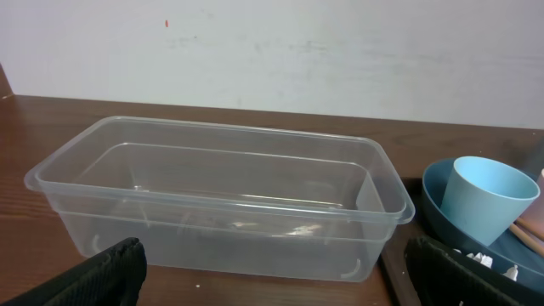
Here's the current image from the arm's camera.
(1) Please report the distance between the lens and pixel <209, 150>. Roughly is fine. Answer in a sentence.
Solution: In this image, the depth of pixel <209, 150> is roughly 33 cm.
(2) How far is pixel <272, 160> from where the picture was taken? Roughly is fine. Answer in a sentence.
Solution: Along the camera's viewing axis, pixel <272, 160> is 33 cm out.
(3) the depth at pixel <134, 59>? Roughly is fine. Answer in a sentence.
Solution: The depth of pixel <134, 59> is 53 cm.
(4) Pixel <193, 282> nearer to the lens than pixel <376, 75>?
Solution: Yes.
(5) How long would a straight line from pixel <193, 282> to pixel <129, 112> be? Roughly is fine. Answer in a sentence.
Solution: A straight line from pixel <193, 282> to pixel <129, 112> would be 42 cm long.
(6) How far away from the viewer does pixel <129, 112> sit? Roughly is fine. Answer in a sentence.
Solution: The camera sees pixel <129, 112> at a depth of 55 cm.
